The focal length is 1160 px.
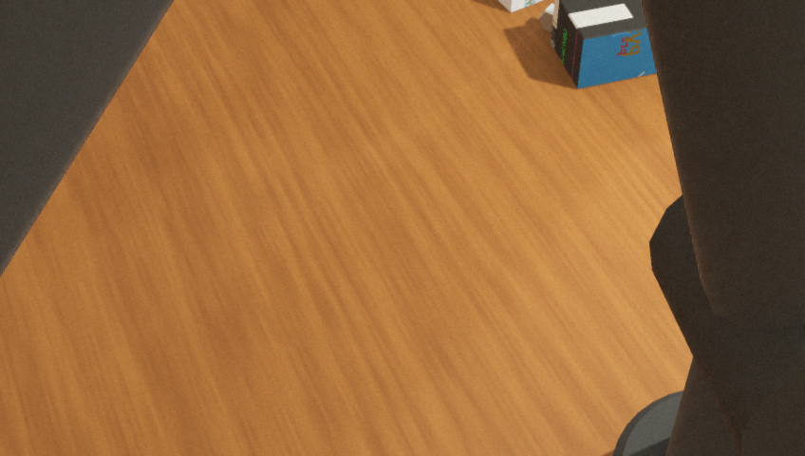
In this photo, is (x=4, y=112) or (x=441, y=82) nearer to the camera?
(x=4, y=112)

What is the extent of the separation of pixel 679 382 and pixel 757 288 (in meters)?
0.219

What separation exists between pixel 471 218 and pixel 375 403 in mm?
128

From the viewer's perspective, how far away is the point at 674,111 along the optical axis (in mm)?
302

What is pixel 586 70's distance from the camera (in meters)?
0.685

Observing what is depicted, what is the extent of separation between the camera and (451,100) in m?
0.690

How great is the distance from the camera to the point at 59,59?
0.144 metres

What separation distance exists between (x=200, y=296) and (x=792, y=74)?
1.251 feet

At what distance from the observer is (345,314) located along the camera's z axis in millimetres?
581

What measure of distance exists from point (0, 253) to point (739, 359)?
26.2 cm

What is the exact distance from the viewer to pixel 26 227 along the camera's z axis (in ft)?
0.539

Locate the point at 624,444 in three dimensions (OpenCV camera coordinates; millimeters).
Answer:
(93, 91, 488)

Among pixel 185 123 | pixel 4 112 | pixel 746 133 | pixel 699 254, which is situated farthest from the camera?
pixel 185 123

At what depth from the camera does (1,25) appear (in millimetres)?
137

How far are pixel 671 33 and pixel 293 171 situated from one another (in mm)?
396

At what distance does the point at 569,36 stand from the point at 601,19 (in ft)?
0.072

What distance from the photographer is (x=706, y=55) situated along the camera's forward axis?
27.2 cm

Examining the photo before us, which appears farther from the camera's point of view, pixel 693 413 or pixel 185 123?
pixel 185 123

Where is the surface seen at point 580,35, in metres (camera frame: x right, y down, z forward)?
(0.103, -0.111, 0.671)

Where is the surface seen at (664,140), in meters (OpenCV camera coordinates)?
(0.149, -0.050, 0.664)

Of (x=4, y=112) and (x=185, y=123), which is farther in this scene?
(x=185, y=123)

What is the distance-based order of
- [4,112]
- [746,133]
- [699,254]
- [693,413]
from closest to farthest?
[4,112] < [746,133] < [699,254] < [693,413]

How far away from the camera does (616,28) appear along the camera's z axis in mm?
673
